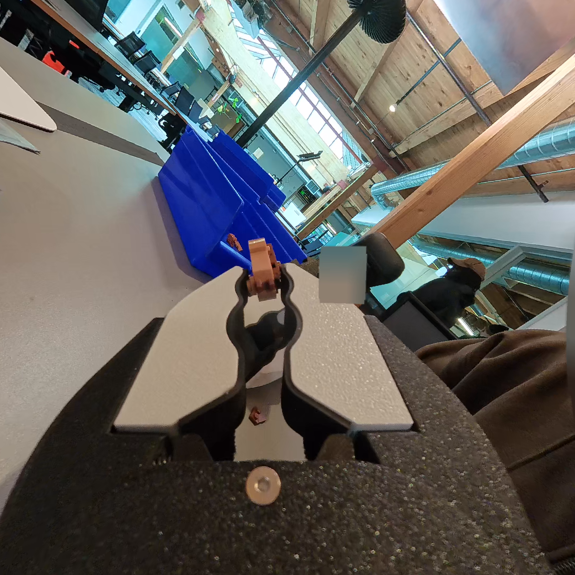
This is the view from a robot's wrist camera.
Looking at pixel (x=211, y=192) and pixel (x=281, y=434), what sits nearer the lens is pixel (x=281, y=434).
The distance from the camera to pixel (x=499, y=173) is 3.79 m.
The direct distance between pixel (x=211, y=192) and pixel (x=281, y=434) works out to 0.29 m.
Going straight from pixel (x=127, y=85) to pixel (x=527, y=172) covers 3.85 m.
